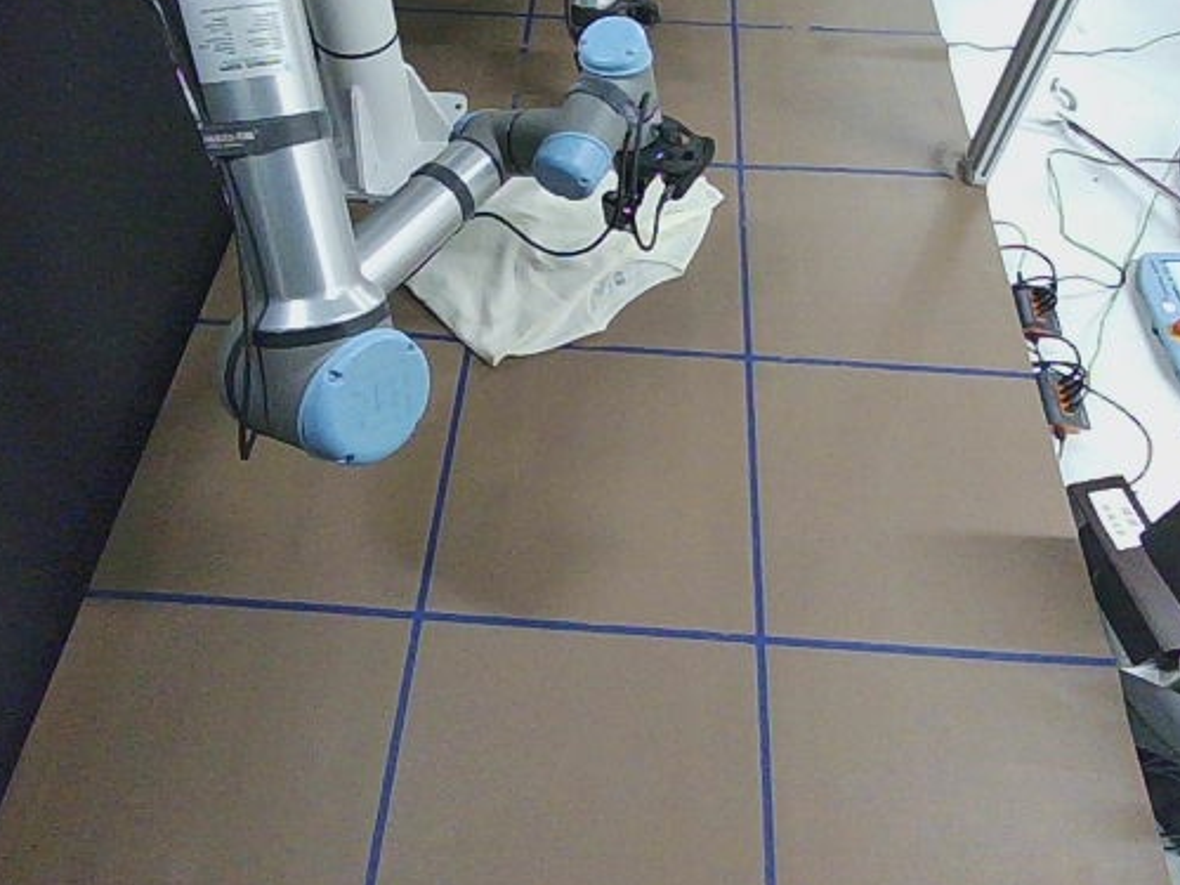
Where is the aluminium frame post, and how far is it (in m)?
(1065, 1), 1.159 m
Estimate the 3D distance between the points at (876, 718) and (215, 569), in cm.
78.3
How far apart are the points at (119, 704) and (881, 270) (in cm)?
115.7
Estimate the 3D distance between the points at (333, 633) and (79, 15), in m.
0.771
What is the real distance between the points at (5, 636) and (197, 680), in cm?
21.5
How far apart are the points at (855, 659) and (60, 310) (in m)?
1.002
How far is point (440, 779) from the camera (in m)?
0.917
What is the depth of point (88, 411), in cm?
109.1
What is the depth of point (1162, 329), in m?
1.361
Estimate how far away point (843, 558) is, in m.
1.060
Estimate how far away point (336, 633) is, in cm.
100.6
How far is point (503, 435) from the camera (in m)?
1.158
